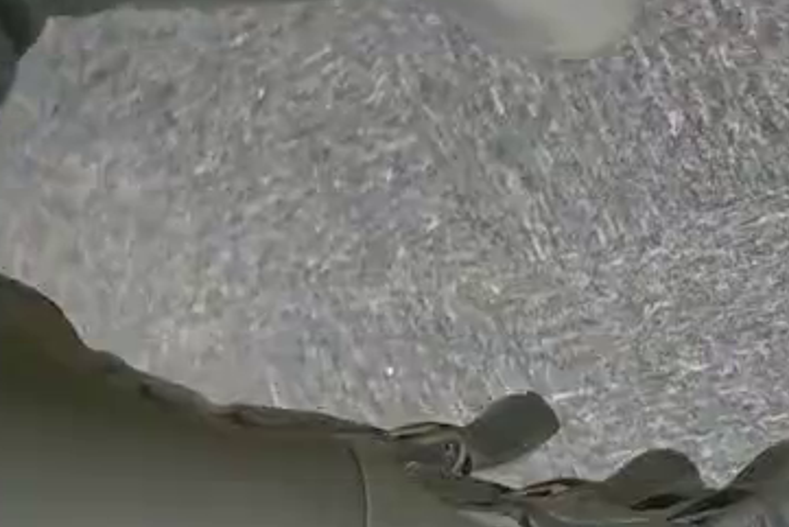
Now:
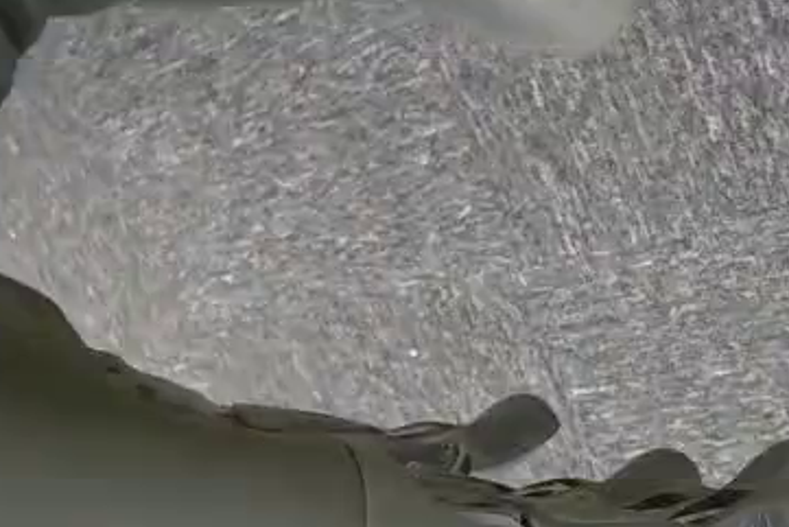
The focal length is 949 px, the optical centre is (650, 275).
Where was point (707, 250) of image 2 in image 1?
[676, 245]
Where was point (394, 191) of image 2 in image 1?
[361, 208]
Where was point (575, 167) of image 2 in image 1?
[540, 172]
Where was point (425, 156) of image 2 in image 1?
[389, 171]
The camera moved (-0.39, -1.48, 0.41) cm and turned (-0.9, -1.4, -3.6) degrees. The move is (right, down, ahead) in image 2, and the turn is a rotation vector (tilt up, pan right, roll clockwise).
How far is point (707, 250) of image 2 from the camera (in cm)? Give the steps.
In image 1: (676, 245)
Lens distortion: small
Without the rotation = (676, 245) rotated by (0.9, 1.4, 3.6) degrees = (702, 232)
Shift in y = 232 − 250 = -18 px
Pixels from centre = 232 − 275 = -43 px
Depth = (focal length × move down − pixels from centre × move ahead) / shift = (949 × (-1.48) − (-43) × 0.41) / (-18) = (-1404.52 − (-17.63)) / (-18) = -1386.89 / (-18) = 77.0 cm
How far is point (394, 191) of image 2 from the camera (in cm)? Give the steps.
In image 1: (361, 208)
Lens distortion: small
Without the rotation = (361, 208) rotated by (0.9, 1.4, 3.6) degrees = (391, 176)
Shift in y = 176 − 191 = -15 px
Pixels from centre = 176 − 275 = -99 px
Depth = (focal length × move down − pixels from centre × move ahead) / shift = (949 × (-1.48) − (-99) × 0.41) / (-15) = (-1404.52 − (-40.59)) / (-15) = -1363.93 / (-15) = 90.9 cm
